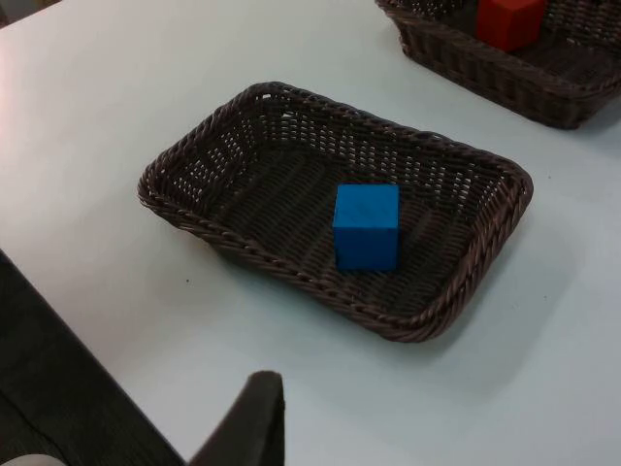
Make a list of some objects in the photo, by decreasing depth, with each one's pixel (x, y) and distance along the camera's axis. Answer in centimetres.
1. red cube: [507, 25]; 62.9 cm
2. brown wicker basket: [257, 180]; 56.7 cm
3. brown wicker basket: [561, 80]; 53.4 cm
4. blue cube: [366, 217]; 44.7 cm

